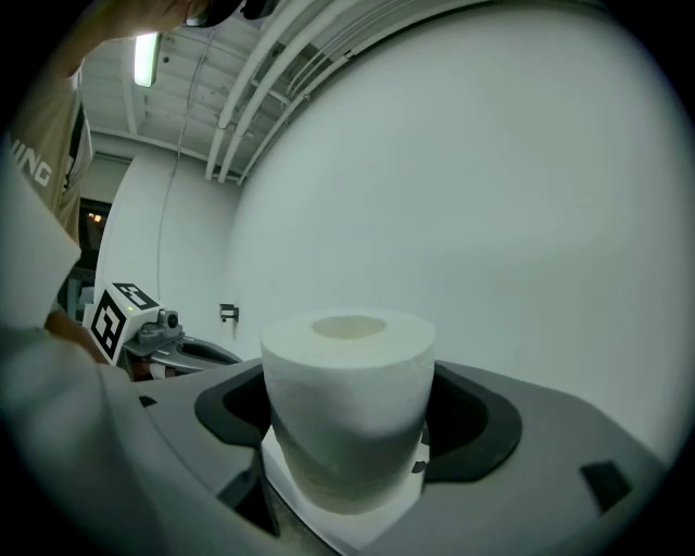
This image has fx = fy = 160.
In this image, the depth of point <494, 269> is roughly 18.6 cm.
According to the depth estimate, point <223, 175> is 160.8 cm from the camera.
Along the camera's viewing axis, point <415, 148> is 29.6 cm out.
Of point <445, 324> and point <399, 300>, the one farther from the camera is point <399, 300>.
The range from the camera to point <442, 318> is 22.4 cm.
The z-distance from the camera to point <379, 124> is 38.1 cm.
